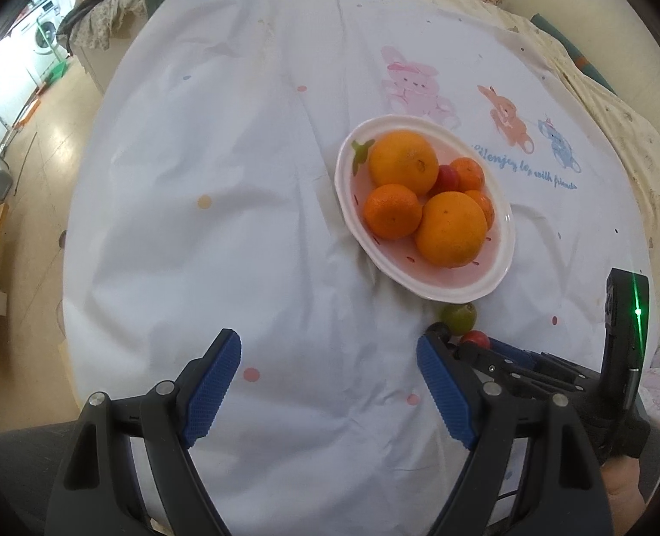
Of the point at 525,156 and the point at 425,399, the lower depth value goes to the point at 425,399.
Of the point at 129,215 and the point at 534,238, the lower depth value goes to the point at 129,215.
Of the point at 229,438 and the point at 149,199, the lower depth value goes to the point at 229,438.
The camera is separated from the point at 277,362 by 16.4 cm.
